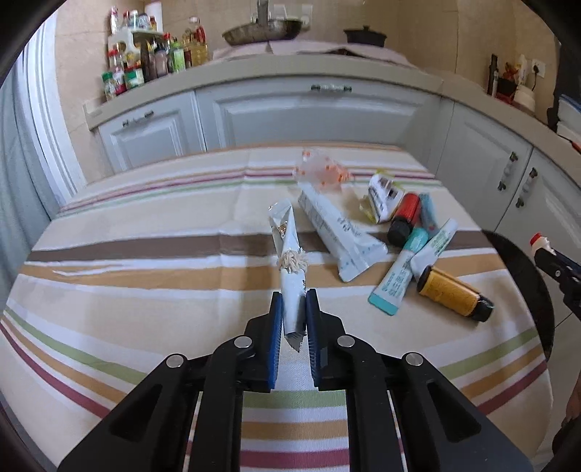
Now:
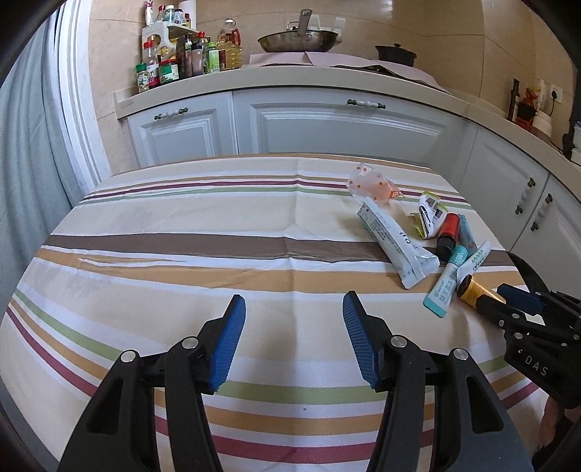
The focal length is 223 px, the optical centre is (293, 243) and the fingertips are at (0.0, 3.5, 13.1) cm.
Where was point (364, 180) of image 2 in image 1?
[311, 166]
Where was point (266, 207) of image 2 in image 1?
[209, 204]
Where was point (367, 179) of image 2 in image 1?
[314, 164]
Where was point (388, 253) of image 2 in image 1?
[326, 243]
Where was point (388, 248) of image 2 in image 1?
[325, 237]
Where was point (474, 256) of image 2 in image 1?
[434, 239]
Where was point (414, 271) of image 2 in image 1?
[355, 261]
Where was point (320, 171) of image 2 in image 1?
[271, 160]
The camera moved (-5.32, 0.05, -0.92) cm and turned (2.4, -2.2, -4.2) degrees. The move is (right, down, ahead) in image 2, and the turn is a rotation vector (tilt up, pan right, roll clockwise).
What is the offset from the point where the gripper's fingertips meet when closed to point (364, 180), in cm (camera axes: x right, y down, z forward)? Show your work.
In image 1: (311, 166)
Lens distortion: too large to triangulate
Estimated depth ≈ 25.7 cm
Right of the camera ≈ 8.8 cm
Down from the camera ≈ -7.8 cm
From the fingertips = (right, down, depth) − fingertips = (8.8, -7.8, 25.7) − (0.0, 3.5, 13.1) = (8.8, -11.3, 12.6) cm
Between the fingers? no
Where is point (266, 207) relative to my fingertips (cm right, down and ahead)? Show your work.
In image 1: (209, 204)
Lens distortion: too large to triangulate
Estimated depth ≈ 26.0 cm
Right of the camera = (x − centre x) × depth / focal length = (266 − 293) × 26.0 / 223 = -3.1 cm
Down from the camera = (y − centre y) × depth / focal length = (207 − 243) × 26.0 / 223 = -4.2 cm
From the fingertips = (right, down, depth) − fingertips = (-3.1, -4.2, 26.0) − (0.0, 3.5, 13.1) = (-3.1, -7.7, 12.9) cm
Between the fingers? no
